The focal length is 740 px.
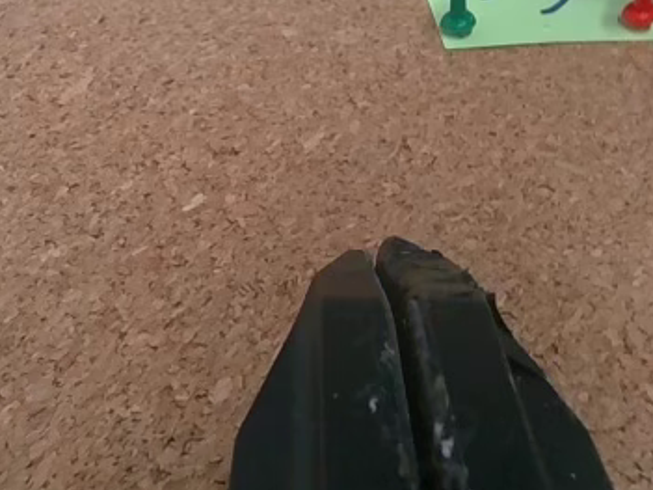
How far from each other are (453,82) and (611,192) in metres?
0.04

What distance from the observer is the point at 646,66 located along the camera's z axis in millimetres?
152

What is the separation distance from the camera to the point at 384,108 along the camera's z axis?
14.0cm

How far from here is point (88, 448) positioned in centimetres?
9.4

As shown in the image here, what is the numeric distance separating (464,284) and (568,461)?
24 mm

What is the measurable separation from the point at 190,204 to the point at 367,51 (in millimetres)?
55

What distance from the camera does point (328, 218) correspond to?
4.76 inches

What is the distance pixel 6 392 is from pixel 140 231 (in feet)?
0.10

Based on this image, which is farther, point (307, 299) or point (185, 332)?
point (185, 332)

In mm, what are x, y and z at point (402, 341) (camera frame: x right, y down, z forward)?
(8, 10, 75)

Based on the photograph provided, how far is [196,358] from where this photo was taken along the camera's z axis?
10.3 centimetres

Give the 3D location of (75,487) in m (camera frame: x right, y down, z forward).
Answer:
(-0.031, 0.030, 0.091)

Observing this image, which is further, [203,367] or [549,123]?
[549,123]

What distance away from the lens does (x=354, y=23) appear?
0.526ft

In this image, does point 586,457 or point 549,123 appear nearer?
point 586,457

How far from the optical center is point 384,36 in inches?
6.19

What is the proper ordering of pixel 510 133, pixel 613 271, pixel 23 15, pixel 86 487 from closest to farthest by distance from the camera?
pixel 86 487, pixel 613 271, pixel 510 133, pixel 23 15

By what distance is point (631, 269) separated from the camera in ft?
0.38

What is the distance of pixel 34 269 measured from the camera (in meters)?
0.11

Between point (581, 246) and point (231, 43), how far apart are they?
83 mm

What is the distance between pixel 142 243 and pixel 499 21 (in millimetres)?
95

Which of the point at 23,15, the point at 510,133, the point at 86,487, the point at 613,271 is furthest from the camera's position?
the point at 23,15

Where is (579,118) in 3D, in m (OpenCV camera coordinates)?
(0.048, -0.024, 0.140)
